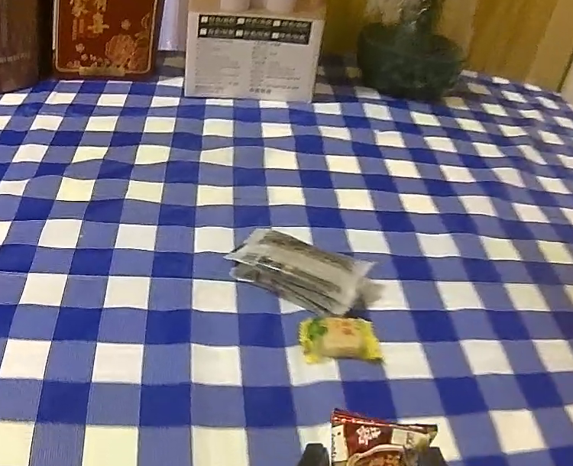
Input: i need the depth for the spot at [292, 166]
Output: Roughly 494 mm
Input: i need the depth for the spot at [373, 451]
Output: Roughly 139 mm
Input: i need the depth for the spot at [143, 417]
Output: Roughly 279 mm
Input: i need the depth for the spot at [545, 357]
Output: Roughly 342 mm
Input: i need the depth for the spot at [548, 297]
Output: Roughly 393 mm
